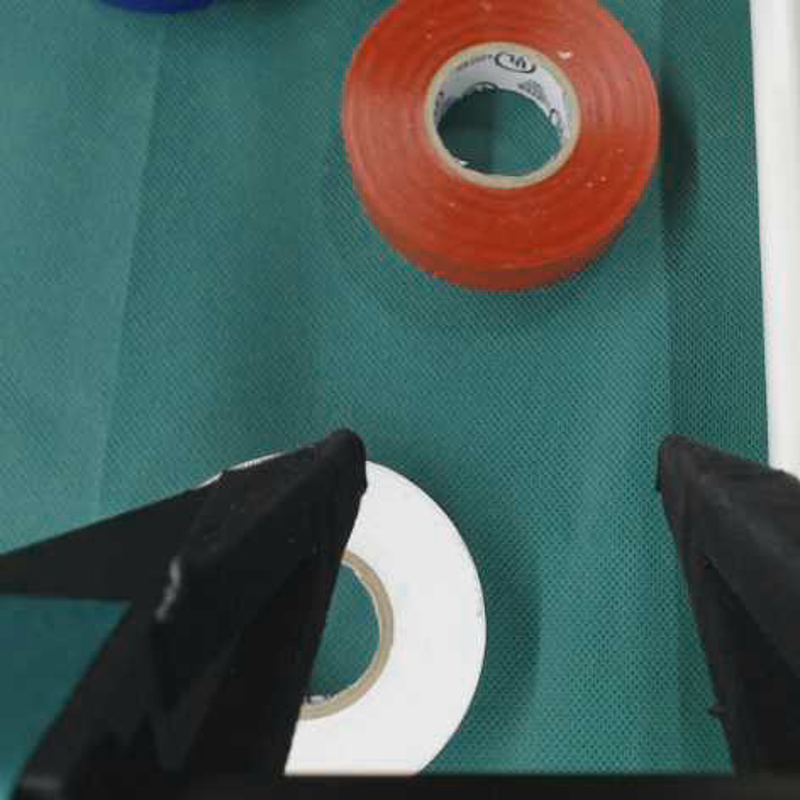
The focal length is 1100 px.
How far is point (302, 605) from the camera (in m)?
0.130
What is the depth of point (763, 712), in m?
0.120
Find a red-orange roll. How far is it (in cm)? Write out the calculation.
Location: (495, 233)
Edge pixels: (346, 144), (658, 144)
Apparent span = 658 − 346 = 312 px
True span ≈ 7.2 cm
Distance from the camera = focal length × true span ÷ apparent span = 1100 × 7.2 ÷ 312 = 25.4 cm
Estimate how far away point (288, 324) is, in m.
0.260
